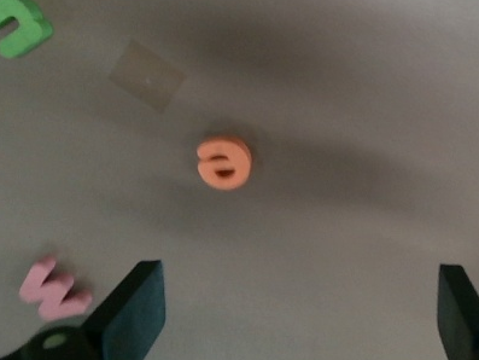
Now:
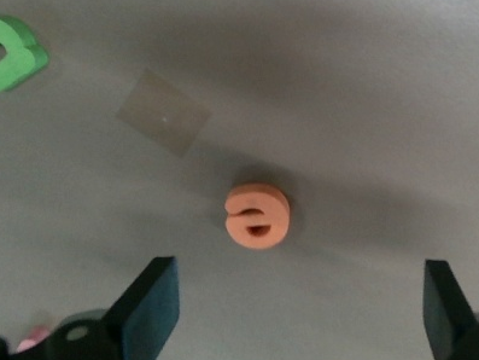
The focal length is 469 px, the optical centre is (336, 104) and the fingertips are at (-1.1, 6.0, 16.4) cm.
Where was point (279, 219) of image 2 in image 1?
[242, 165]
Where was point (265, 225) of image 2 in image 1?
[230, 169]
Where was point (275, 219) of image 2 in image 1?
[239, 165]
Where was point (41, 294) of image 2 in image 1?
[46, 227]
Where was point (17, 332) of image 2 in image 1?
[29, 259]
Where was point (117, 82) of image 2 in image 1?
[109, 50]
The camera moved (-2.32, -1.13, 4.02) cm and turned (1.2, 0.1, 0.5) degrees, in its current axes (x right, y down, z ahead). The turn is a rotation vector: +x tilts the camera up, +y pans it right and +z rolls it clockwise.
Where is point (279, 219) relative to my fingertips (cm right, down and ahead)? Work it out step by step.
In image 1: (242, 165)
Lens distortion: small
Without the rotation = (242, 165) rotated by (-1.2, -0.1, -0.5) degrees = (241, 176)
Shift in y = 176 - 219 = -43 px
Pixels from centre = 176 - 104 = 72 px
Depth = (focal length × move down - pixels from centre × move ahead) / shift = (469 × (-1.13) - 72 × 4.02) / (-43) = (-529.97 - 289.44) / (-43) = -819.41 / (-43) = 19.1 cm
Right of the camera = (x - centre x) × depth / focal length = (279 - 336) × 19.1 / 469 = -2.3 cm
Down from the camera = (y - centre y) × depth / focal length = (219 - 104) × 19.1 / 469 = 4.7 cm
From the fingertips = (right, down, depth) - fingertips = (-2.3, 4.7, 19.1) - (-1.1, 6.0, 16.4) = (-1.2, -1.3, 2.7) cm
Between the fingers? no
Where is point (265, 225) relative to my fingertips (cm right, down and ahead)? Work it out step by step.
In image 1: (230, 169)
Lens distortion: small
Without the rotation = (230, 169) rotated by (-1.2, -0.1, -0.5) degrees = (229, 180)
Shift in y = 180 - 225 = -45 px
Pixels from centre = 180 - 104 = 76 px
Depth = (focal length × move down - pixels from centre × move ahead) / shift = (469 × (-1.13) - 76 × 4.02) / (-45) = (-529.97 - 305.52) / (-45) = -835.49 / (-45) = 18.6 cm
Right of the camera = (x - centre x) × depth / focal length = (265 - 336) × 18.6 / 469 = -2.8 cm
Down from the camera = (y - centre y) × depth / focal length = (225 - 104) × 18.6 / 469 = 4.8 cm
From the fingertips = (right, down, depth) - fingertips = (-2.8, 4.8, 18.6) - (-1.1, 6.0, 16.4) = (-1.7, -1.2, 2.2) cm
Between the fingers? no
